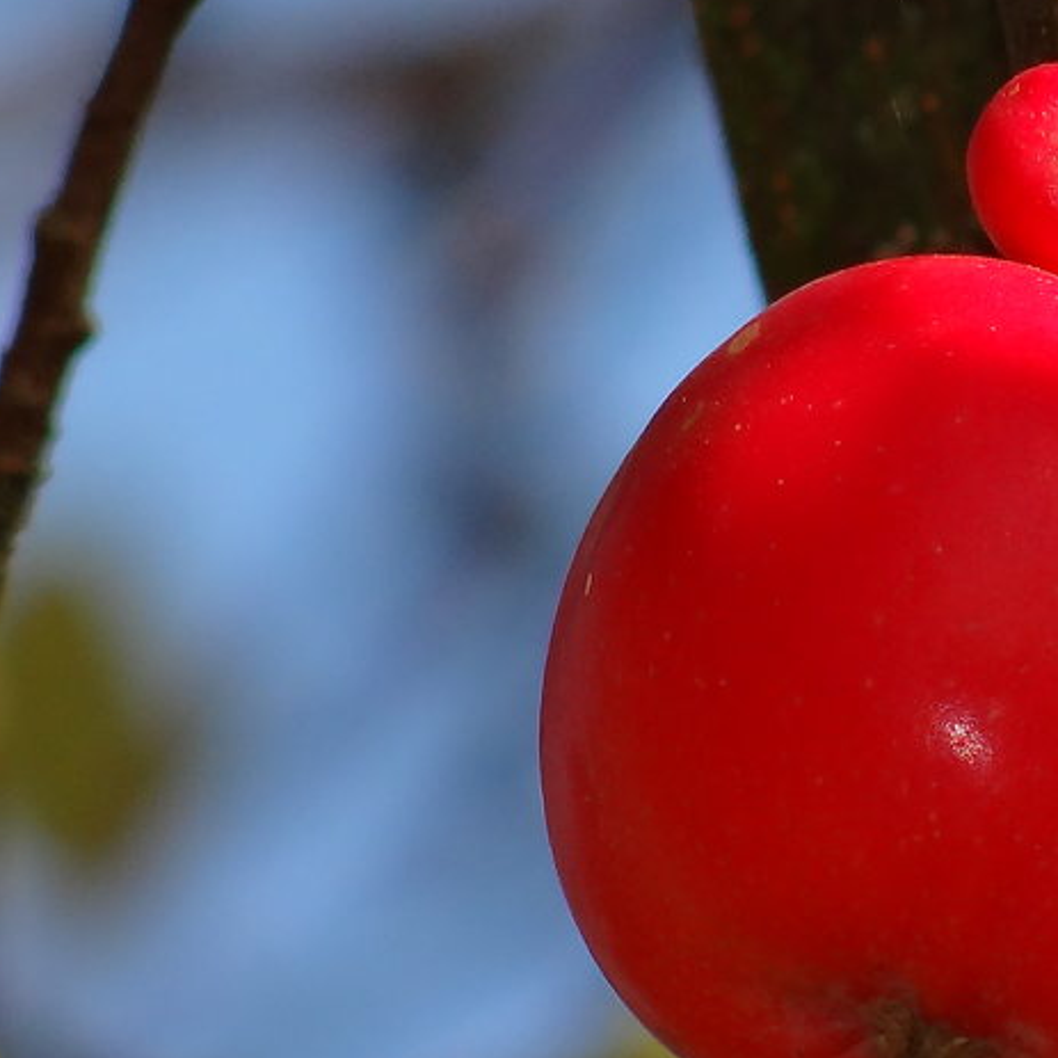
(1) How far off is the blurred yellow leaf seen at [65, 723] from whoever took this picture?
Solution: 44.4 cm.
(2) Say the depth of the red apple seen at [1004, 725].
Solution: 24.8 cm.
